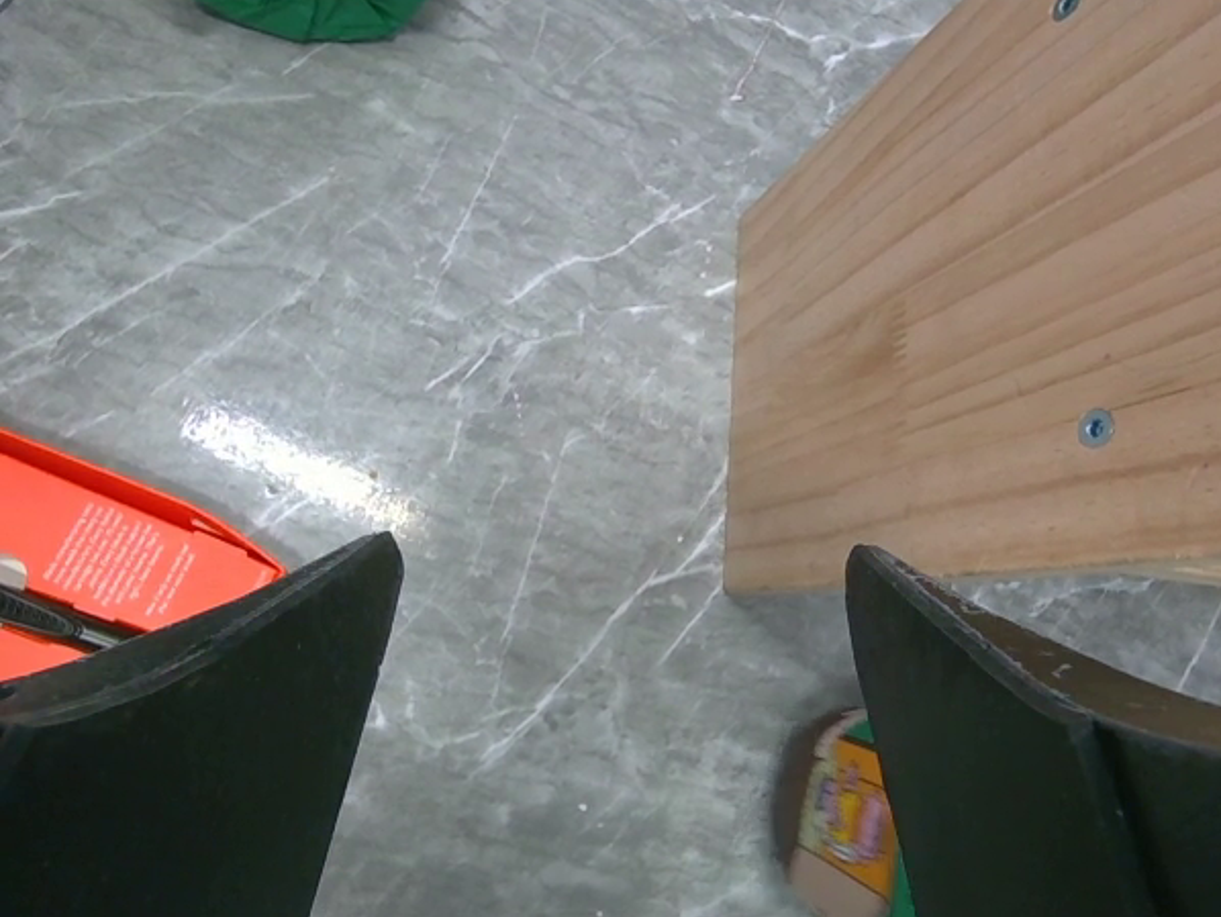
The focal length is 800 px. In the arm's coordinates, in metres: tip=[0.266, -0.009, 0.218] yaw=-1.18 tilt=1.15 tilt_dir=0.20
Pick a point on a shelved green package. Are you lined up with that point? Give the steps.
Shelved green package: pixel (297, 5)
Spot straight below the gripper: (442, 610)
Offset right in the image ≈ -0.084 m
Offset up in the image ≈ 0.248 m
Image right, in the arm's axes = (cos(yaw), sin(yaw)) = (cos(-1.18), sin(-1.18)) = (0.381, -0.925)
Image up, in the arm's axes = (-sin(yaw), cos(yaw)) = (0.925, 0.381)
Move = offset right × image right + offset up × image up = -0.084 × (0.381, -0.925) + 0.248 × (0.925, 0.381) = (0.197, 0.172) m
Target = tip + move = (0.266, -0.009) + (0.197, 0.172) = (0.463, 0.163) m
Distance to move = √(0.197² + 0.172²) = 0.262 m
Lined up (within 0.02 m)? 0.262 ≥ 0.02, so no
